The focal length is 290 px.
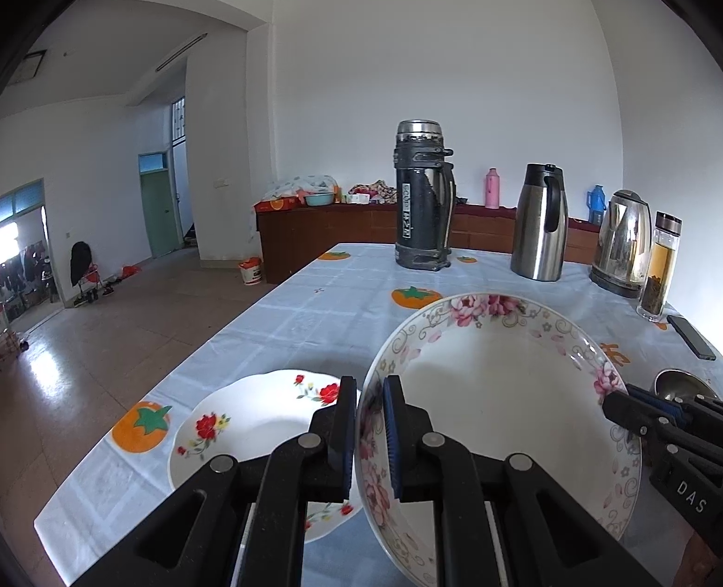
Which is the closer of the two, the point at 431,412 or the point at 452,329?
the point at 431,412

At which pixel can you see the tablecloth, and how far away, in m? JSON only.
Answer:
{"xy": [294, 325], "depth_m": 0.417}

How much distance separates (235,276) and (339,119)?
2.134m

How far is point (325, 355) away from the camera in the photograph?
342 mm

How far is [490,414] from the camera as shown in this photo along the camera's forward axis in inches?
5.55

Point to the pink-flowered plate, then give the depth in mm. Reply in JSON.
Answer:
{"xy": [503, 408], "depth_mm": 143}

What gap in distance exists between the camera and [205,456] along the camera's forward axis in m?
0.184

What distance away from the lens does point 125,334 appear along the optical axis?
203.3 cm

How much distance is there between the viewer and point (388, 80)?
7.074 ft

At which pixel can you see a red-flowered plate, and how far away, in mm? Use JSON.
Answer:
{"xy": [243, 427], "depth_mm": 226}

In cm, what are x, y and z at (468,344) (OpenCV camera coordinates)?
(6.3, 3.0, 15.9)

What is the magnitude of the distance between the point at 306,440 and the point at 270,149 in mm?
3269

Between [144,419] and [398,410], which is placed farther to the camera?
[144,419]

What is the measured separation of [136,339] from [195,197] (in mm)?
2267

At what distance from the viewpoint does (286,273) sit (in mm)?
2802

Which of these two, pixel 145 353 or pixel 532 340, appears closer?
pixel 532 340

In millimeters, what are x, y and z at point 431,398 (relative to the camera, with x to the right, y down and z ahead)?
(37, 55, 140)

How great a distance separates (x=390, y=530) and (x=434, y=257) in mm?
572

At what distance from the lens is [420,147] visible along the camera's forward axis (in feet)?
1.724

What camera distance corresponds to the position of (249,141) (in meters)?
2.769
